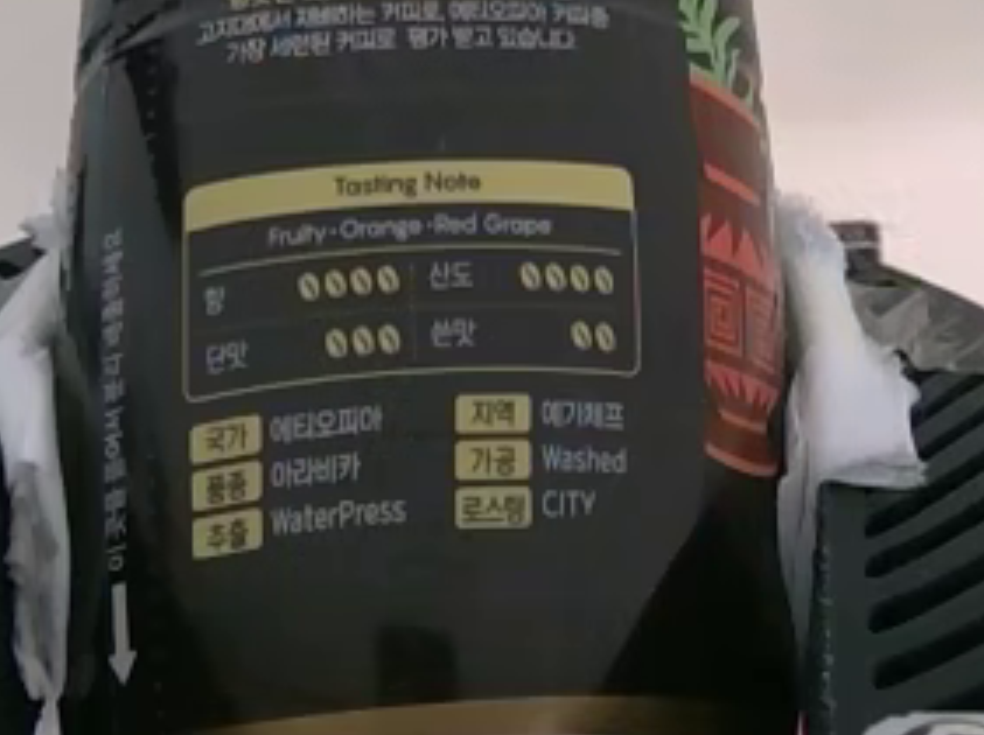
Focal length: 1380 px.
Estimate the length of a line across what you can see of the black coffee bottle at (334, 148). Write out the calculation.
Actual size ≈ 5.4 cm
Edges: (71, 148), (768, 148)
Size in the image = 768 − 71 = 697 px
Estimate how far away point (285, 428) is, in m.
0.091
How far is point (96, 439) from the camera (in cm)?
9.7
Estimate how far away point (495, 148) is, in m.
0.096
